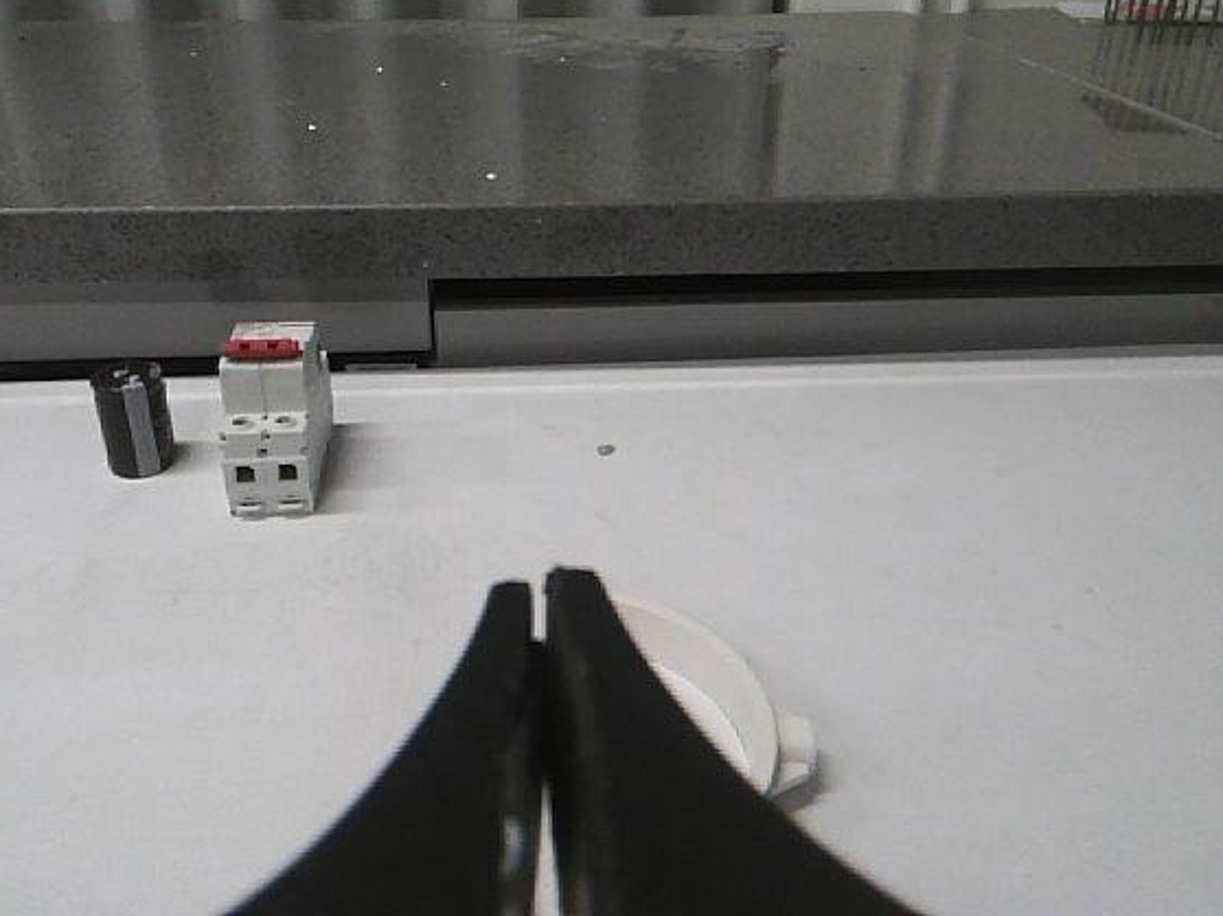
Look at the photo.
1. If you kept only the pixel columns with index above width / 2, would the dark cylinder at (x=130, y=388) still be visible?
No.
2. Is the horizontal gap from the breaker to the left edge bigger than half the image width?
No.
3. Which side edge of the image is the breaker not close to, left or right?
Right.
